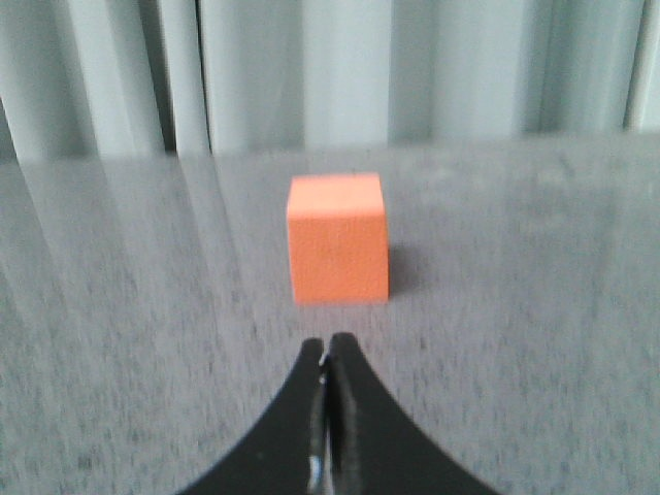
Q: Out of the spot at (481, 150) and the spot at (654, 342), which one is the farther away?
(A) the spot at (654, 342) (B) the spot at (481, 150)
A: (B)
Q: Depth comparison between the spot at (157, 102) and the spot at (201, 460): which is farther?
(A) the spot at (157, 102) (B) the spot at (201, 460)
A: (A)
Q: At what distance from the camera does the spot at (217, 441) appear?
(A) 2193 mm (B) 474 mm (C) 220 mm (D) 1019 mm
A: (C)
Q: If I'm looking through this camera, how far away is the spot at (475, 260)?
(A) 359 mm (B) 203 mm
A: (A)
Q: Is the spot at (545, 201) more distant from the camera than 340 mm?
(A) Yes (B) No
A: (A)
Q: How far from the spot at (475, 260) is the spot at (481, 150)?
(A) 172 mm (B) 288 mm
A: (B)
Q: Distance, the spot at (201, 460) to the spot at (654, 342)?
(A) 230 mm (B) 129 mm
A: (A)
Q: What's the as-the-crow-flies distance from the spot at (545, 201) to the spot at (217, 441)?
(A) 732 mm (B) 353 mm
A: (B)
